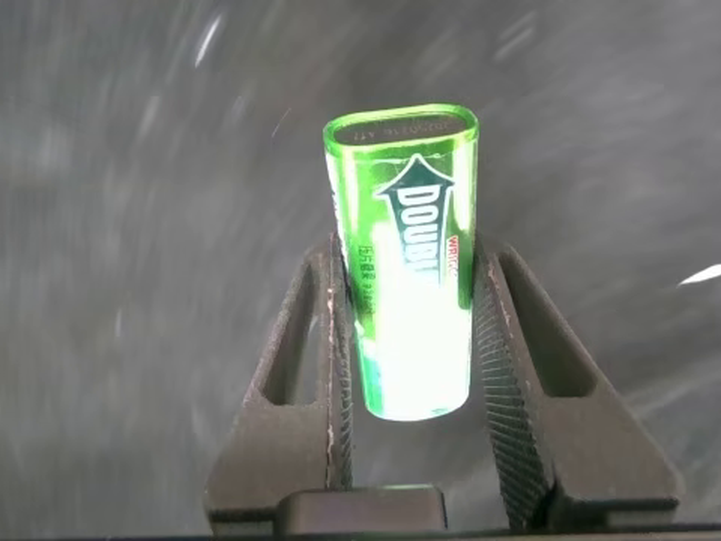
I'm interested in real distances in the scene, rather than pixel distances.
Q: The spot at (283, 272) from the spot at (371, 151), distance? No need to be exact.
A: 10 centimetres
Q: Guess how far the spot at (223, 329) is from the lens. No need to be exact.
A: 17 centimetres
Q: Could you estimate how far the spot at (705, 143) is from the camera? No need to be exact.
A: 20 centimetres
